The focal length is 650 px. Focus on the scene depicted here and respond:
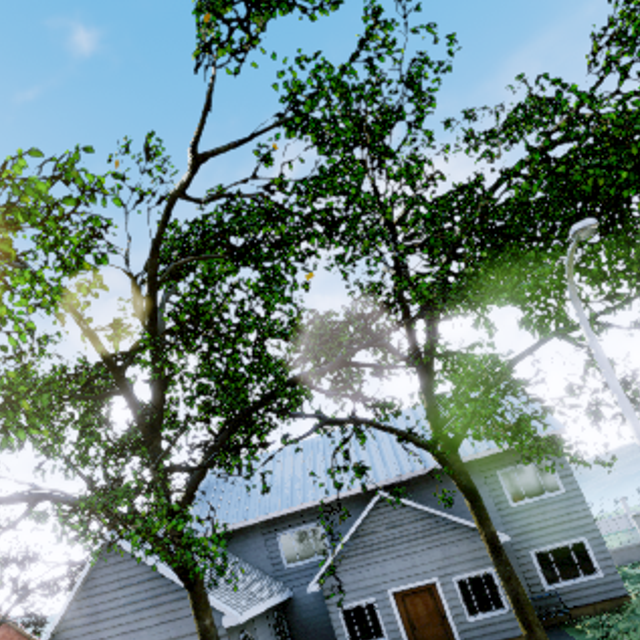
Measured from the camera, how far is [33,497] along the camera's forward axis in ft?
44.2

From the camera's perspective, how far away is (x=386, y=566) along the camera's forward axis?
23.0 metres

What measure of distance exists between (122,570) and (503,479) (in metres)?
14.9

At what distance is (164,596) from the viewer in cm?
1875

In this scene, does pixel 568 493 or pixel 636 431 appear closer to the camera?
pixel 636 431

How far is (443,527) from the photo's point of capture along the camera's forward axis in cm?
2317

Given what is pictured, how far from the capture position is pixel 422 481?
87.2 ft

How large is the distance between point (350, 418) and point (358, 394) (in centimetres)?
63

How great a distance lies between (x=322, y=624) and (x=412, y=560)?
538 cm

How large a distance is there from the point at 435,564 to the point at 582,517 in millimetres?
6286

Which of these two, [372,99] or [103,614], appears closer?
[372,99]

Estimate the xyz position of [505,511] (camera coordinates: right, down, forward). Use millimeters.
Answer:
(6695, 7278, 25905)

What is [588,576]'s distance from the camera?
2499 cm

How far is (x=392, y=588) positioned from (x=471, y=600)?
2.51 meters

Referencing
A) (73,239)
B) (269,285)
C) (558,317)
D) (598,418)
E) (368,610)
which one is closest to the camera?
(73,239)

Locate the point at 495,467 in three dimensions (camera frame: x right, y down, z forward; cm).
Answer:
(646, 572, 2643)

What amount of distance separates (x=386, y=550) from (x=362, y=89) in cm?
1579

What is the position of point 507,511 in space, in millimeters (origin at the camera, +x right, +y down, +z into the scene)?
(6761, 7269, 25886)

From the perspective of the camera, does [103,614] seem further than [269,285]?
Yes

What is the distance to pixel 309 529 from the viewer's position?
87.2 feet

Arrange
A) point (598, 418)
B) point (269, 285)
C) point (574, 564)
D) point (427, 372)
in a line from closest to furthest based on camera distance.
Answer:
point (598, 418)
point (269, 285)
point (427, 372)
point (574, 564)

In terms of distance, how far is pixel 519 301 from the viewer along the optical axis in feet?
60.4

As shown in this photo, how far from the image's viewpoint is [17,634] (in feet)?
101
